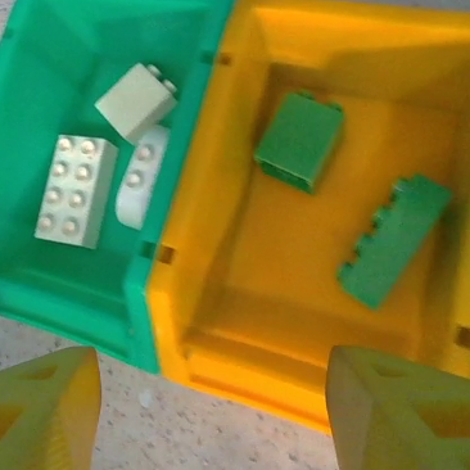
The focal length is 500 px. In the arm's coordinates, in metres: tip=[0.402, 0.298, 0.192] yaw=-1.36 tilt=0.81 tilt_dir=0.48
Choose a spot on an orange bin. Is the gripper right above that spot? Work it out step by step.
Orange bin: at (306, 310)
Going straight down, the gripper lands at: (299, 356)
Gap right in the picture ~ 0.002 m
Gap up in the picture ~ 0.022 m
Picture right, in the arm's axes = (cos(yaw), sin(yaw)) = (cos(-1.36), sin(-1.36)) = (0.209, -0.978)
Picture up, in the arm's axes = (-sin(yaw), cos(yaw)) = (0.978, 0.209)
Move = gap right * picture right + gap up * picture up = 0.002 * (0.209, -0.978) + 0.022 * (0.978, 0.209) = (0.022, 0.003) m
Goal = tip + move = (0.402, 0.298) + (0.022, 0.003) = (0.424, 0.301) m
Distance to move = sqrt(0.022**2 + 0.003**2) = 0.022 m
Lined up (within 0.02 m)? 0.022 >= 0.02, so no
